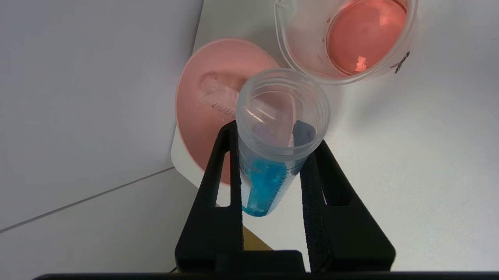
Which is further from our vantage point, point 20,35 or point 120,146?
point 120,146

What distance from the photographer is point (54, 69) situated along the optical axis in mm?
234

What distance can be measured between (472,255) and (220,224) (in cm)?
27.4

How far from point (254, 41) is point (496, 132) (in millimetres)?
245

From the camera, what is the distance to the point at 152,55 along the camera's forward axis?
0.311 m

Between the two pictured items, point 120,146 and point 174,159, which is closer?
point 120,146

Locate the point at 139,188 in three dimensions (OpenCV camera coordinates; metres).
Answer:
(-0.175, 0.082, 0.409)

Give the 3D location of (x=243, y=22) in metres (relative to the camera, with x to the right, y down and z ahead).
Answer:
(-0.004, -0.141, 0.306)

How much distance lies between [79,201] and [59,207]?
0.077 ft

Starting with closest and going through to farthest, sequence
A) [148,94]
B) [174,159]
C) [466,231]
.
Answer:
[466,231] → [148,94] → [174,159]

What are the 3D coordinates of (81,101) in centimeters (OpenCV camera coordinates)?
(-17.8, -4.0, 26.8)

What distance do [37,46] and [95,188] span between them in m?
0.192

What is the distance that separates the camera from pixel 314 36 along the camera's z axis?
23.4 cm

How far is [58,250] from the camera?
333 millimetres

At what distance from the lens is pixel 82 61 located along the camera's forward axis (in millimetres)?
250

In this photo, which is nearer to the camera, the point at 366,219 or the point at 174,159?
the point at 366,219

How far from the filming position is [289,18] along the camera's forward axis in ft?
0.582

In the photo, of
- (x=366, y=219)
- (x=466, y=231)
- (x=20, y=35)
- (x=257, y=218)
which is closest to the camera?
(x=366, y=219)

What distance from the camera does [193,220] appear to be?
2.97 inches

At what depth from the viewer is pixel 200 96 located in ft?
0.970

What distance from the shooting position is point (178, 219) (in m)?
0.564

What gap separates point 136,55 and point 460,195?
36.1cm

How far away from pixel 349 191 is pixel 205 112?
0.249m
